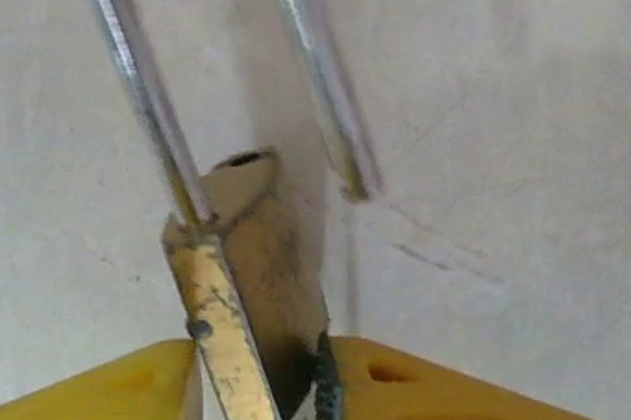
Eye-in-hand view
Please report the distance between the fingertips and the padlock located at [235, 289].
1.8 cm.
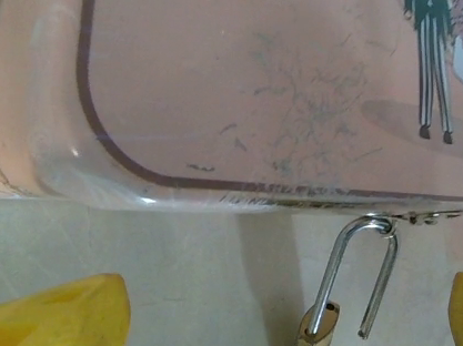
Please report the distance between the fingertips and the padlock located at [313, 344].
9.7 cm.
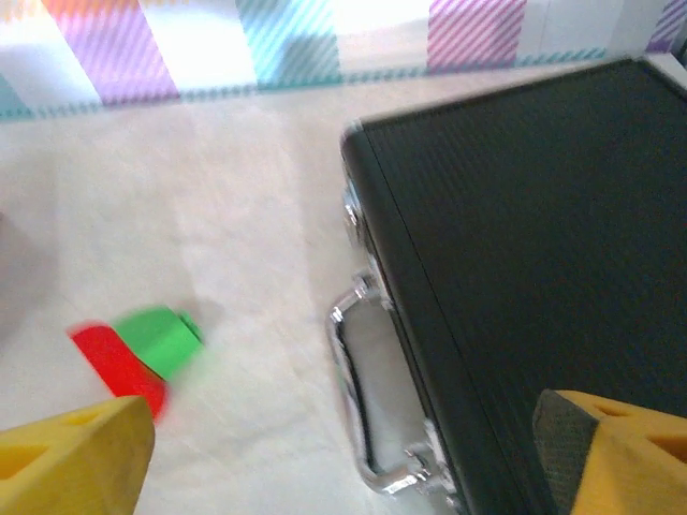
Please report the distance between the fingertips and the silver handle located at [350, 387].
13.4 cm.
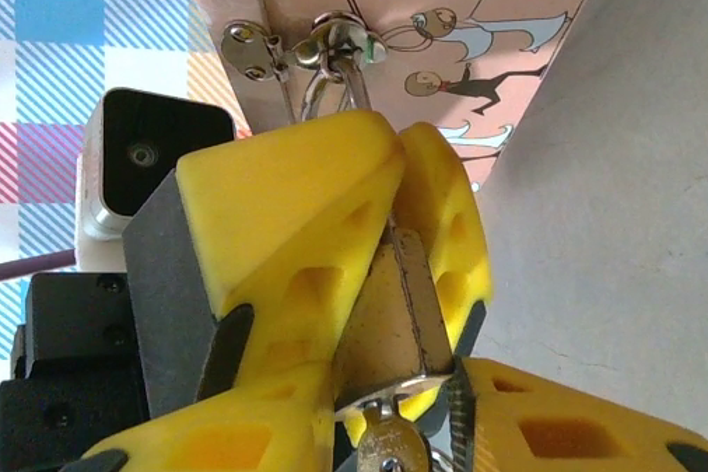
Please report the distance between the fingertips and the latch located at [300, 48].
7.7 cm.
